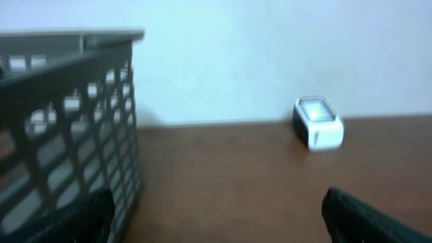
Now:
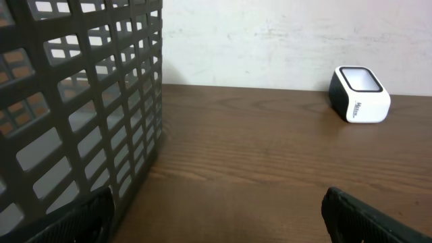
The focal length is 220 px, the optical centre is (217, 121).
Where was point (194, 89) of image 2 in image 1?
[170, 128]
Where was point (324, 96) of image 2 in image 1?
[289, 126]
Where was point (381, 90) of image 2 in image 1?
[334, 118]
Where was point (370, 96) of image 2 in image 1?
[326, 126]
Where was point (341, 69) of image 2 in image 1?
[300, 102]
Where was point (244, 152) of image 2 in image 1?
[217, 188]
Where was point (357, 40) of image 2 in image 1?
[311, 76]
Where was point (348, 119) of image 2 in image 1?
[310, 149]
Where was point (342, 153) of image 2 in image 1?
[306, 180]
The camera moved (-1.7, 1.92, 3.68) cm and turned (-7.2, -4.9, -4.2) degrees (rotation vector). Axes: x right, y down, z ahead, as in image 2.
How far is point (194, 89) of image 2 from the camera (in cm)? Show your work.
Same point in image 1: (170, 128)
Lens distortion: small
Corrected for the turn = (170, 128) rotated by (7.2, 4.9, 4.2) degrees = (190, 98)
Parallax in y = 98 − 89 = 9 px, too small to triangulate
Estimated depth ≈ 59.1 cm
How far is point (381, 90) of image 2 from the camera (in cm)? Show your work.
Same point in image 1: (334, 118)
Lens distortion: small
Corrected for the turn = (334, 118) rotated by (7.2, 4.9, 4.2) degrees = (361, 99)
Parallax in x = 361 − 381 = -20 px
Pixels from centre = 361 − 217 = 144 px
Depth = (focal length × move right − pixels from centre × move ahead) ÷ parallax = (220 × (-1.7) − 144 × 3.68) ÷ (-20) = (-374 − 529.92) ÷ (-20) = -903.92 ÷ (-20) = 45.2 cm
